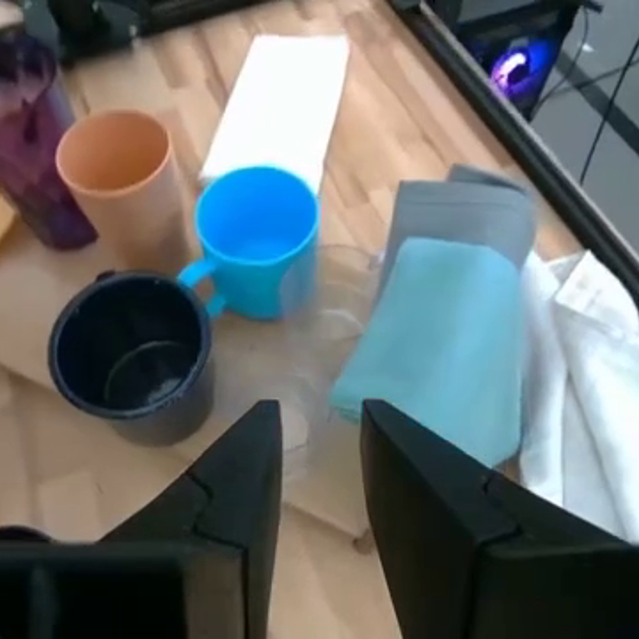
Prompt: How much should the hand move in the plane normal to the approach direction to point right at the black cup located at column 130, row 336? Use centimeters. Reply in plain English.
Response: To center the black cup located at column 130, row 336 on the tool axis, the gripper moves 12.2 cm to the left and 10.7 cm down.

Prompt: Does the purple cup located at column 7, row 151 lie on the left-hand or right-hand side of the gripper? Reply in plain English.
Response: To bring the tool in line with the purple cup located at column 7, row 151, nudge it left.

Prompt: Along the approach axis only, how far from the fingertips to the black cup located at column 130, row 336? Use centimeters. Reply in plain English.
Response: Ignoring sideways offset, the black cup located at column 130, row 336 is ahead of the fingertips along the gripper's pointing direction by 31.2 cm.

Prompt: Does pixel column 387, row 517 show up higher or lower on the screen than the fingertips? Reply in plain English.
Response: Pixel column 387, row 517 is lower in the picture.

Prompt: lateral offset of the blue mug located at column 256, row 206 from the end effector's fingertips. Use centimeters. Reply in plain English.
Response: Compared with the fingertips, the blue mug located at column 256, row 206 sits off to the side by 2.6 cm to the left.

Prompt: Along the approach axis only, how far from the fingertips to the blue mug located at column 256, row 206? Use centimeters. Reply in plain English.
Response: In the gripper's forward direction, the gap from the tips to the blue mug located at column 256, row 206 measures 35.7 cm.

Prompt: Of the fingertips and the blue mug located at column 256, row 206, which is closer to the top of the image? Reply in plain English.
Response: The blue mug located at column 256, row 206 is nearer the top of the image than the fingertips.

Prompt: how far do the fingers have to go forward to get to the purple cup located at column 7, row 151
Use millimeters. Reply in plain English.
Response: The forward offset of the purple cup located at column 7, row 151 from the gripper's fingertips along the approach axis is 305 mm.

